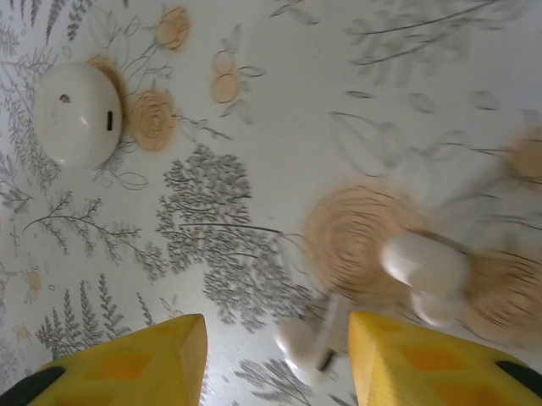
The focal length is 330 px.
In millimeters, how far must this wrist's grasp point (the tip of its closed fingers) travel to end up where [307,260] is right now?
31

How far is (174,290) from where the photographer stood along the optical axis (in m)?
0.151

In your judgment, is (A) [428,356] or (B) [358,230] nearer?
(A) [428,356]

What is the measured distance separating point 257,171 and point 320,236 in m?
0.034

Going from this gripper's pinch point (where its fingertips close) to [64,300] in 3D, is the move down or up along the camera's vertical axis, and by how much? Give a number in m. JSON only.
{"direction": "down", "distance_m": 0.023}

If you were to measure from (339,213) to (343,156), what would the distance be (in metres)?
0.019

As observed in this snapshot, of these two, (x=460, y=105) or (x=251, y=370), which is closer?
(x=460, y=105)

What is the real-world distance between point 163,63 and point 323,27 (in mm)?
74

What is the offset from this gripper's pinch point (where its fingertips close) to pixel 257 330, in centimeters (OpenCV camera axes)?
(-0.8, 1.5, 3.7)

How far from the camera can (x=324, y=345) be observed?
103 mm

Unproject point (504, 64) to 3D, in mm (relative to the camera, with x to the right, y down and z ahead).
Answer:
(61, -36, 86)

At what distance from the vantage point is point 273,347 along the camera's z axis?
12.7 cm

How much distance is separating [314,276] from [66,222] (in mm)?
152

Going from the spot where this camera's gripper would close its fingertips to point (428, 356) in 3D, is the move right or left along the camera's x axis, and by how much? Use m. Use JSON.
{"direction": "right", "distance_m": 0.033}

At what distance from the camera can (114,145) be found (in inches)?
6.16

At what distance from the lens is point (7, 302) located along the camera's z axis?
232 millimetres

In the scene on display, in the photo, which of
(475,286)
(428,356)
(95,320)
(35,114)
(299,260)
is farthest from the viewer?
(95,320)

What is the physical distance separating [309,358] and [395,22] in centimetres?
10.6

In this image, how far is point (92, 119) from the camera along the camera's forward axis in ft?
0.467

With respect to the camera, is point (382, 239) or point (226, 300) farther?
point (226, 300)

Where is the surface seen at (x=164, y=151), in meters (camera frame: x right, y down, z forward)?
(-0.048, -0.023, 0.147)

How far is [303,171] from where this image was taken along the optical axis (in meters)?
0.115

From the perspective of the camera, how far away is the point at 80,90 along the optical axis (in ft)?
0.464

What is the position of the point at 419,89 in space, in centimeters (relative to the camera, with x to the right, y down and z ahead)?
(4.3, -3.3, 9.6)

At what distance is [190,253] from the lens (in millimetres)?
144

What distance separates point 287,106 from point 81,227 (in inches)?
5.41

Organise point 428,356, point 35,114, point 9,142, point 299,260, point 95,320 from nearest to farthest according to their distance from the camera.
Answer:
point 428,356 → point 299,260 → point 35,114 → point 95,320 → point 9,142
